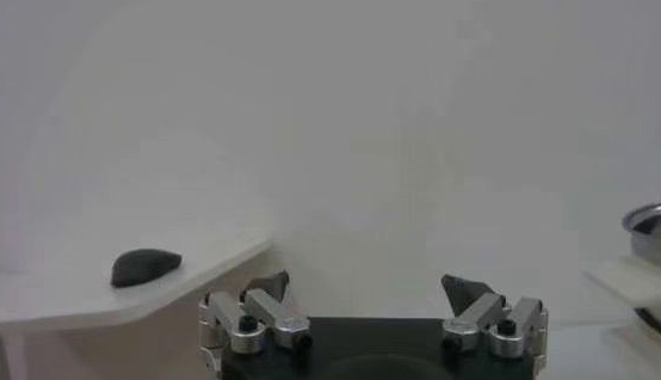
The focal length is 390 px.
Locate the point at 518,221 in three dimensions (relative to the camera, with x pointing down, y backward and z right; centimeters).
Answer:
(5.1, -62.1, 30.6)

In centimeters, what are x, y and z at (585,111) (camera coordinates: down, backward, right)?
(-12.0, -57.7, 39.1)

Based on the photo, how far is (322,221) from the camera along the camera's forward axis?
0.697 meters

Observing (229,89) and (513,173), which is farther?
(229,89)

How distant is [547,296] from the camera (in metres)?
0.625

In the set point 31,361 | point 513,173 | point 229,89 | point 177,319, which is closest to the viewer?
point 513,173

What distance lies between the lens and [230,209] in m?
0.733

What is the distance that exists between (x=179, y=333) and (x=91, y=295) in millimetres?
348

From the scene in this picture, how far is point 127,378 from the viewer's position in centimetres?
84.9

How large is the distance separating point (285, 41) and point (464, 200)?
1.317 feet

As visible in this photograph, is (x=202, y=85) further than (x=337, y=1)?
Yes

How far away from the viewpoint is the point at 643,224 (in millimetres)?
359

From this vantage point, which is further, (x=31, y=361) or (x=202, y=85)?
(x=31, y=361)

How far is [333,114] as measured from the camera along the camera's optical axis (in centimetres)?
66.6

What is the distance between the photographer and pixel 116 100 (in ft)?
2.463

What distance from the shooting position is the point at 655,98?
0.550 m

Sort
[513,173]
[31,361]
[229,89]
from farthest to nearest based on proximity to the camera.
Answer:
1. [31,361]
2. [229,89]
3. [513,173]

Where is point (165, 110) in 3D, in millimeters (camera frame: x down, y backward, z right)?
(-146, -733, -302)

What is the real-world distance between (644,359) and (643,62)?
46.9 cm

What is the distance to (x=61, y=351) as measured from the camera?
875 millimetres

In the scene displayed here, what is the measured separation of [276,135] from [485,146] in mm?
352

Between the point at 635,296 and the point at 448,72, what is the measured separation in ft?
1.451

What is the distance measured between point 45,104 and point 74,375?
575 mm
